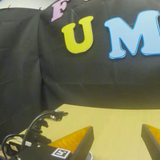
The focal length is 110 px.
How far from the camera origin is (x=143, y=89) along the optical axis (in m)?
0.502

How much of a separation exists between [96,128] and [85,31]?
2.368 feet

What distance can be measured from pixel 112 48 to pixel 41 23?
95.8 centimetres

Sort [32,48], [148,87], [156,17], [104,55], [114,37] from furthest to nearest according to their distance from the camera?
[32,48] → [104,55] → [114,37] → [148,87] → [156,17]

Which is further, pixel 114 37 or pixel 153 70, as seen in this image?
pixel 114 37

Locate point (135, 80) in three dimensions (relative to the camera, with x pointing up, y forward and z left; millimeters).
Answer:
(-3, 525, -316)

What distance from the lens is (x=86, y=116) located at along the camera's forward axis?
0.597 m

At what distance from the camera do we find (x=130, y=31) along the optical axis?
46.7cm

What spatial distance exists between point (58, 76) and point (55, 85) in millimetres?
100

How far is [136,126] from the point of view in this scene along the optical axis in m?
0.387

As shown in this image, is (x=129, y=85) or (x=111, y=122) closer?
(x=111, y=122)

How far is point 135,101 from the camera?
1.824 feet

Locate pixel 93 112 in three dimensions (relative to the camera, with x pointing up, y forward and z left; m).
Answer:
(-0.236, 0.623, -0.079)

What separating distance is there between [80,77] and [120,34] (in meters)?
0.456

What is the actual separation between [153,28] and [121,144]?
649 millimetres

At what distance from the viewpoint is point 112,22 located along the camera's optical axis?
0.532 m

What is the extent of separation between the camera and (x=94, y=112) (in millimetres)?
626

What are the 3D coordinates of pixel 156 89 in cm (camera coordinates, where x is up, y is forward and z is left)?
(-5.6, 45.0, -41.8)

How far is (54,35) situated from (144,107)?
1014mm

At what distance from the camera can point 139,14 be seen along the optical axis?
38.9cm

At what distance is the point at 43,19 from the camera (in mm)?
965

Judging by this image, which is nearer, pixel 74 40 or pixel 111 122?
pixel 111 122

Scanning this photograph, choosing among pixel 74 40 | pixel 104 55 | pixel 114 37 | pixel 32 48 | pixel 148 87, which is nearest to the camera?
pixel 148 87
